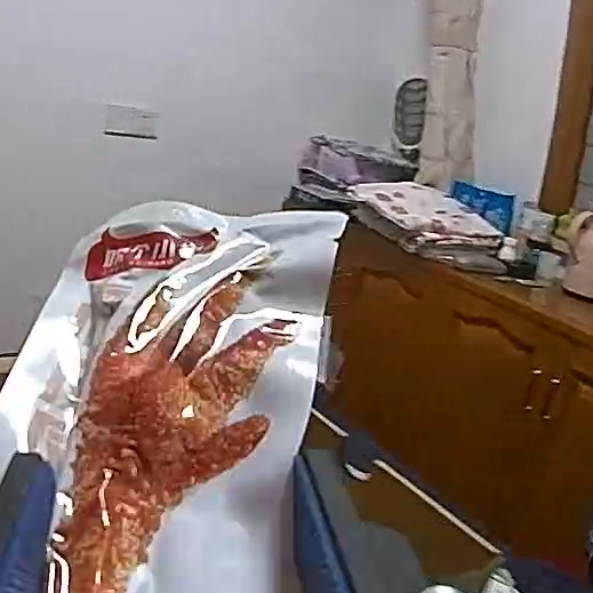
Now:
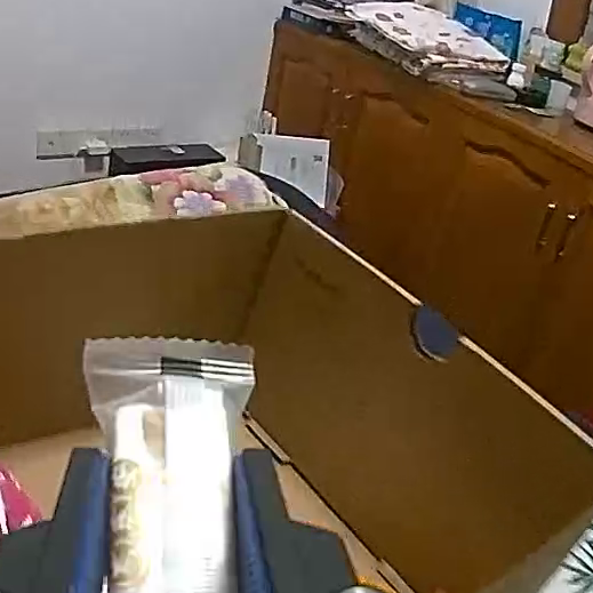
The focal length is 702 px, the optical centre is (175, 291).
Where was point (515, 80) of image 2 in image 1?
[507, 253]
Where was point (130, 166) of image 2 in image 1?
hidden
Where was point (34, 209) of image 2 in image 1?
hidden
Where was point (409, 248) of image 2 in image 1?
[403, 418]
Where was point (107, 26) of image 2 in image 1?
[124, 201]
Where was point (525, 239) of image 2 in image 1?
[512, 405]
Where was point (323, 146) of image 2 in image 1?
[324, 323]
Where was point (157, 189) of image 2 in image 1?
hidden
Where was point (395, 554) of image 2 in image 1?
out of view
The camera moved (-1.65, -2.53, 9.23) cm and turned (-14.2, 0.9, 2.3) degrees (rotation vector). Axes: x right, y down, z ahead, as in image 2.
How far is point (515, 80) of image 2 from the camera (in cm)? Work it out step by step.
Same point in image 1: (507, 253)
Lens distortion: too large to triangulate
Depth by eye ~ 161.4 cm
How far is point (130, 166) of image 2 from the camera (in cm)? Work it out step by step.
Same point in image 1: hidden, so can't triangulate
Depth by eye ~ 209.5 cm
